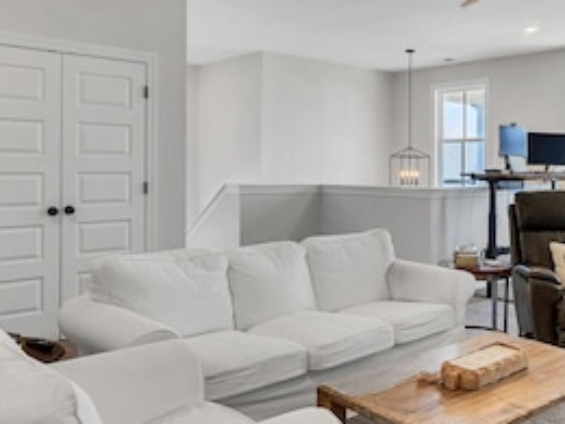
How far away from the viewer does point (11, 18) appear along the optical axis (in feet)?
14.2

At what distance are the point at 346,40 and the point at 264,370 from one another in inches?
193

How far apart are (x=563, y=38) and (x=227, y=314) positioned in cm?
506

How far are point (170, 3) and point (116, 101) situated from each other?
34.1 inches

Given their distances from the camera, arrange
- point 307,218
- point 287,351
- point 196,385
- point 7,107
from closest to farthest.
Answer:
point 196,385 → point 287,351 → point 7,107 → point 307,218

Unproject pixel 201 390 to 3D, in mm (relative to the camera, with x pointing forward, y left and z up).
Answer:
(2241, 259, -598)

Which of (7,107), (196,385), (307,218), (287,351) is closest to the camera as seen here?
(196,385)

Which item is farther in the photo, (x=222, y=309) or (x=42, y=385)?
(x=222, y=309)

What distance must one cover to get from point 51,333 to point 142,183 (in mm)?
1178

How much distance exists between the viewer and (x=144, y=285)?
2.90 metres

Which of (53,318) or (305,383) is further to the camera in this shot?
(53,318)

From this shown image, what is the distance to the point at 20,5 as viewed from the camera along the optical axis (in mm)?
4351

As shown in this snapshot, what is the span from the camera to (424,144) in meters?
8.55

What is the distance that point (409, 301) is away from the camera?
359cm

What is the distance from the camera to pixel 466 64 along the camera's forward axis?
7.96 metres

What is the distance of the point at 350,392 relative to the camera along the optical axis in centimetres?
230

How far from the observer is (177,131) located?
16.4 ft

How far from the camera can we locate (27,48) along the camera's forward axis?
4.40m

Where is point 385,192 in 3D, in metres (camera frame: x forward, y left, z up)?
(5.78, -0.96, 0.18)

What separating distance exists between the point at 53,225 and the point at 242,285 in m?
1.89

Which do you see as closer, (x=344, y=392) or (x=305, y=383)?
(x=344, y=392)

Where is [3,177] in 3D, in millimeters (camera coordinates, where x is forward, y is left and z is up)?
(4366, 1714, 220)

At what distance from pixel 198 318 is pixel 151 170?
211 centimetres
